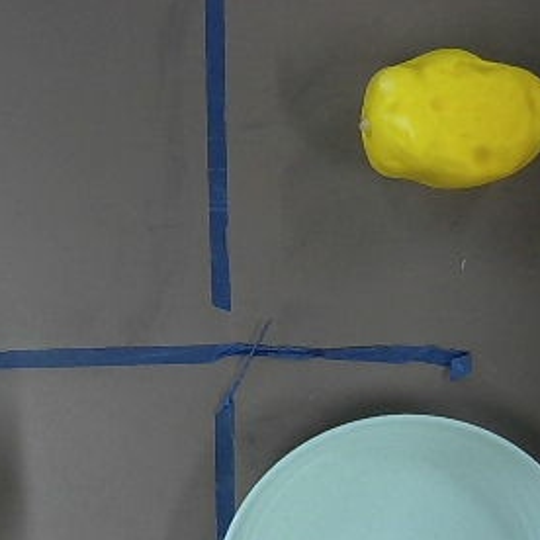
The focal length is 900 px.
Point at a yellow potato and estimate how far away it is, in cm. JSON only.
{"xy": [458, 120], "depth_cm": 41.9}
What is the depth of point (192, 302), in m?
0.484
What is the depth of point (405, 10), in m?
0.467
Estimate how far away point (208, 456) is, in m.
0.493
